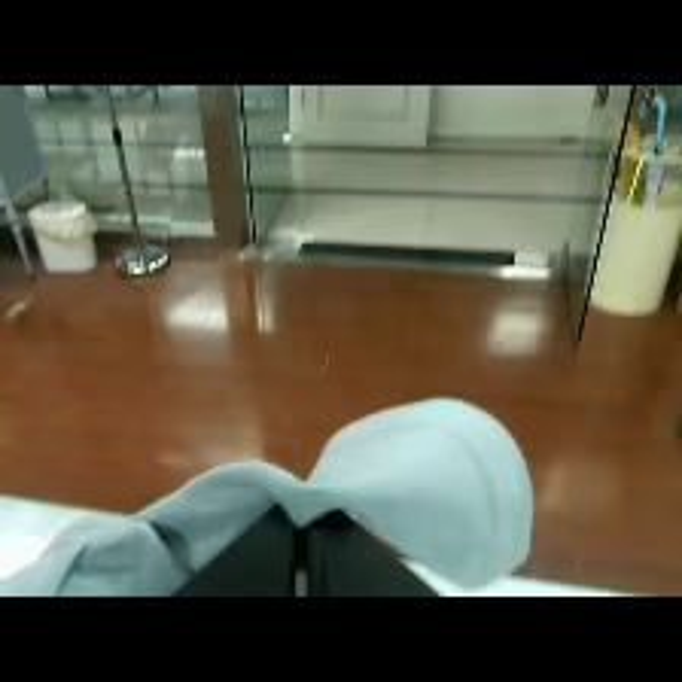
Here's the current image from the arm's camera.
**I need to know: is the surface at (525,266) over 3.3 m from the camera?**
no

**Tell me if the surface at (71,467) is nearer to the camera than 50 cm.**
no

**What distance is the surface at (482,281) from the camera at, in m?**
1.351 m

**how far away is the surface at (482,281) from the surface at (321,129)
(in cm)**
56.7 cm

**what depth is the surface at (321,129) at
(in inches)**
64.0 in

